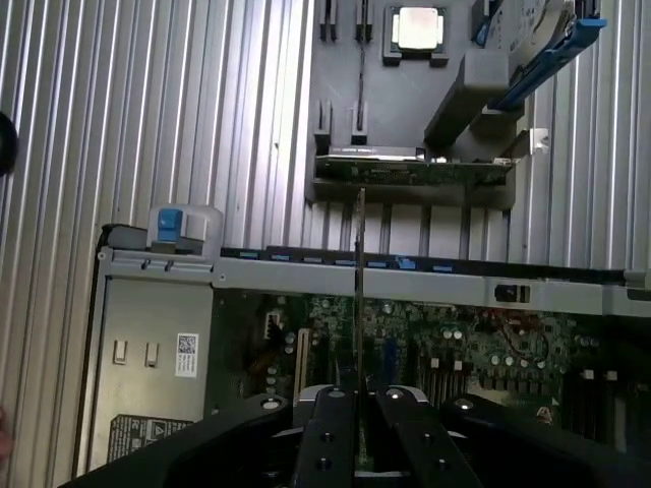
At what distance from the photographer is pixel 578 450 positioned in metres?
0.080

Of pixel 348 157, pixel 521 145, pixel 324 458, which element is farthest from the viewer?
pixel 348 157

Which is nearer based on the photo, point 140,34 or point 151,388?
point 151,388

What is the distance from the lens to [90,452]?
0.234m

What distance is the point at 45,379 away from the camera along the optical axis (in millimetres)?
397

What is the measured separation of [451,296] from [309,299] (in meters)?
0.177

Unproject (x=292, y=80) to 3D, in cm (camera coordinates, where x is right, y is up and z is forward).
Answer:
(-3.3, 17.4, 41.3)

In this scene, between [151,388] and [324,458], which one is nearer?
[324,458]

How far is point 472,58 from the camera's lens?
10.22 inches

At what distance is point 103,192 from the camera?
1.347 feet

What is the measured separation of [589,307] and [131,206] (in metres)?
0.400

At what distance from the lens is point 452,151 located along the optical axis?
39.3cm

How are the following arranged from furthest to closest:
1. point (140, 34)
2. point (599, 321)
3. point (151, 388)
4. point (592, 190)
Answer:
point (140, 34) → point (592, 190) → point (599, 321) → point (151, 388)

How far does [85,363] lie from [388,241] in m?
0.273

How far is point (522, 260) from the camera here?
39.2 cm

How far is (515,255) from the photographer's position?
0.393m

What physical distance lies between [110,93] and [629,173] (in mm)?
538

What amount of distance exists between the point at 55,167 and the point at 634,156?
592mm

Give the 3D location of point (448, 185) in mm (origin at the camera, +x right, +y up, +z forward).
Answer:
(115, 59, 372)

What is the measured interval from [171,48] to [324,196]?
231 millimetres

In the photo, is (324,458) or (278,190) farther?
(278,190)

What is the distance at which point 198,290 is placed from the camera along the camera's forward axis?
0.237 meters

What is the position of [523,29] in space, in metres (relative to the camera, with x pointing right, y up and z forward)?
(0.154, 0.169, 0.306)
